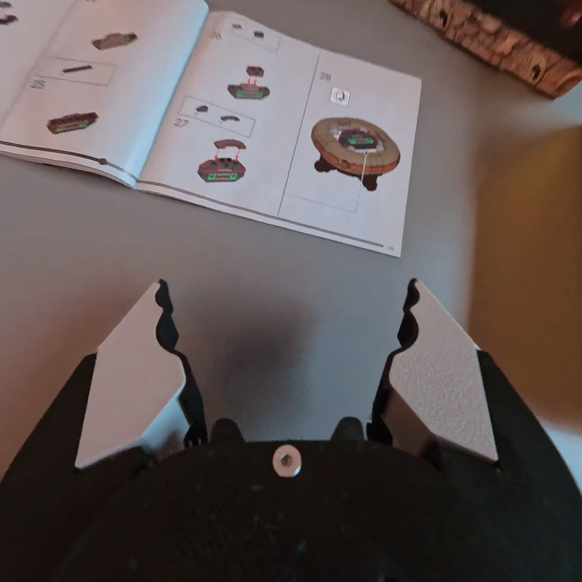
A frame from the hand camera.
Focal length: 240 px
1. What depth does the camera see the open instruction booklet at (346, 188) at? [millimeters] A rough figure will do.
189
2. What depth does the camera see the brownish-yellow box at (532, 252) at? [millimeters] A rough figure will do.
198
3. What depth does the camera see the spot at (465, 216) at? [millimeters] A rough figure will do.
197
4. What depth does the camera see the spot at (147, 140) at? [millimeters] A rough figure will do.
173
